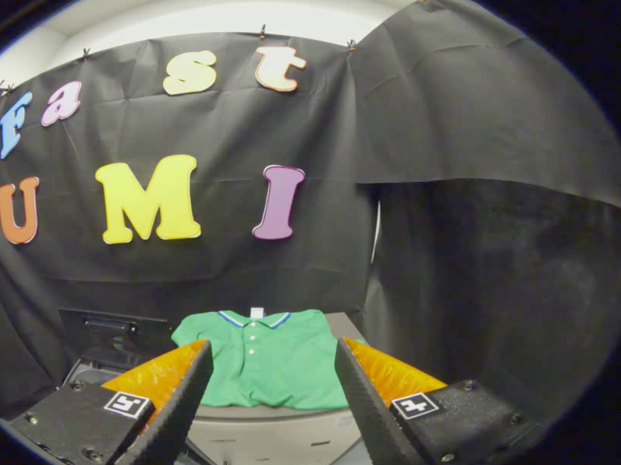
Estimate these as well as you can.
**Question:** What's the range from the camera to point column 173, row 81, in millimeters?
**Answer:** 580 millimeters

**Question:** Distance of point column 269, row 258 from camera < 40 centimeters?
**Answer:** No

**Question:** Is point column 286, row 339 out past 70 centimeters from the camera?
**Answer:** No

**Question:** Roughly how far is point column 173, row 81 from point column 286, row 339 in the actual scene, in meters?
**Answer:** 0.939 meters

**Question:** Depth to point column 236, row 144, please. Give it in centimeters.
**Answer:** 71.8 centimeters

